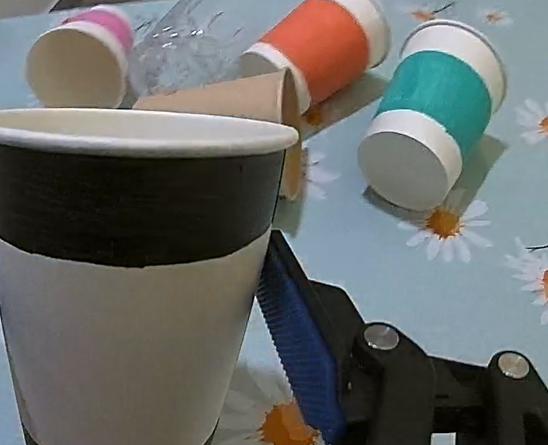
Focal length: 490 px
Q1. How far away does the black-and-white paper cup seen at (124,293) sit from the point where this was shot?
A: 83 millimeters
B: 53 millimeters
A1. A: 83 millimeters

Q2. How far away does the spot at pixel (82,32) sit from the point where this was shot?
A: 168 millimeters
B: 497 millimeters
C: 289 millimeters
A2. C: 289 millimeters

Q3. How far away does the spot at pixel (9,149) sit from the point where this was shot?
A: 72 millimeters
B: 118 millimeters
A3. A: 72 millimeters

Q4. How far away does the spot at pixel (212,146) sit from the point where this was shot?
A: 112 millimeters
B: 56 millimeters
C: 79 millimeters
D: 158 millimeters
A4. C: 79 millimeters

